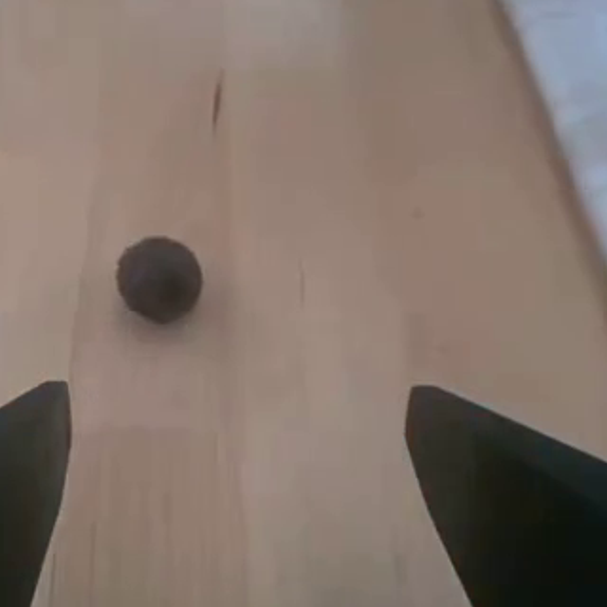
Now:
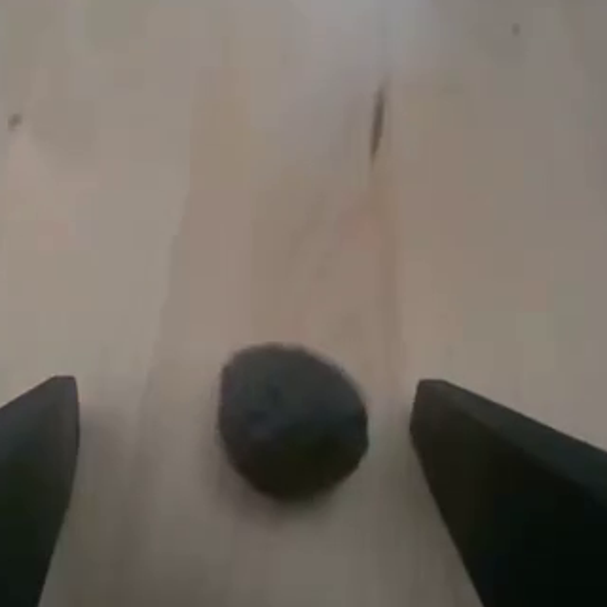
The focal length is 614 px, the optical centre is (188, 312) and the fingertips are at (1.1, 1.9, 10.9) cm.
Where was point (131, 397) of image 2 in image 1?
[71, 286]
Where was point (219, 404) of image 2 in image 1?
[118, 278]
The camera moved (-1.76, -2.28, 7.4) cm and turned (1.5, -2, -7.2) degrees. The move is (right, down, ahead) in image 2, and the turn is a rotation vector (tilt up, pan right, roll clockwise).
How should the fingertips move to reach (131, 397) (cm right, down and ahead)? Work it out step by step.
Match in image 1: (71, 286)
Lens distortion: small
Corrected for the turn = (71, 286) rotated by (-1.5, 2, 7.2) degrees = (96, 289)
Disparity in y = 289 - 397 = -108 px
Pixels from centre = 289 - 312 = -23 px
Depth = (focal length * move down - pixels from centre * move ahead) / disparity = (614 * (-2.28) - (-23) * 7.4) / (-108) = (-1399.92 - (-170.2)) / (-108) = -1229.72 / (-108) = 11.4 cm
Right of the camera = (x - centre x) * depth / focal length = (131 - 188) * 11.4 / 614 = -1.1 cm
Down from the camera = (y - centre y) * depth / focal length = (397 - 312) * 11.4 / 614 = 1.6 cm
Offset = (right, down, depth) - fingertips = (-1.1, 1.6, 11.4) - (1.1, 1.9, 10.9) = (-2.2, -0.3, 0.5) cm
Is that point where the fingertips would close? maybe
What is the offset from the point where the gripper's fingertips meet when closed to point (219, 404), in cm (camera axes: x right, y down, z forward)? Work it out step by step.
Match in image 1: (118, 278)
Lens distortion: small
Corrected for the turn = (118, 278) rotated by (-1.5, 2, 7.2) degrees = (143, 287)
Disparity in y = 287 - 404 = -117 px
Pixels from centre = 287 - 312 = -25 px
Depth = (focal length * move down - pixels from centre * move ahead) / disparity = (614 * (-2.28) - (-25) * 7.4) / (-117) = (-1399.92 - (-185)) / (-117) = -1214.92 / (-117) = 10.4 cm
Right of the camera = (x - centre x) * depth / focal length = (219 - 188) * 10.4 / 614 = 0.5 cm
Down from the camera = (y - centre y) * depth / focal length = (404 - 312) * 10.4 / 614 = 1.6 cm
Offset = (right, down, depth) - fingertips = (0.5, 1.6, 10.4) - (1.1, 1.9, 10.9) = (-0.6, -0.3, -0.5) cm
Is that point where the fingertips would close? yes
